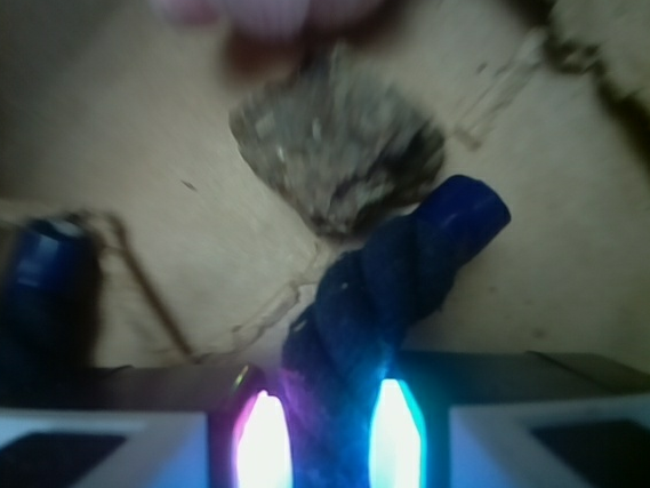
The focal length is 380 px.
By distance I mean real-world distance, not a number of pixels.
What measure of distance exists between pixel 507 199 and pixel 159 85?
8.8cm

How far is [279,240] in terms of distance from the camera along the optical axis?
8.8 centimetres

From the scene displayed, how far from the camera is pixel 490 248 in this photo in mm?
85

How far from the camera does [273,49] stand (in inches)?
3.61

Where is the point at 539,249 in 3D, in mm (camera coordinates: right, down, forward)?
(48, 1, 84)

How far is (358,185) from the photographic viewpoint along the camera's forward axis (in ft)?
0.26

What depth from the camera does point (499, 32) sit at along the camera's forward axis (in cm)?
8.8

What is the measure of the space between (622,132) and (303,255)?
7.9cm

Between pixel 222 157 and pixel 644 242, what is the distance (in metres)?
0.10

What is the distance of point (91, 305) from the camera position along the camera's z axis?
0.292 ft

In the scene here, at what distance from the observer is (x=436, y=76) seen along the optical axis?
0.09 metres

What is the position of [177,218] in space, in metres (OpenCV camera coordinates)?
(-0.035, -0.006, 0.090)

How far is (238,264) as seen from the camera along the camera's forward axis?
0.289 ft

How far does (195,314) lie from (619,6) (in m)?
0.13

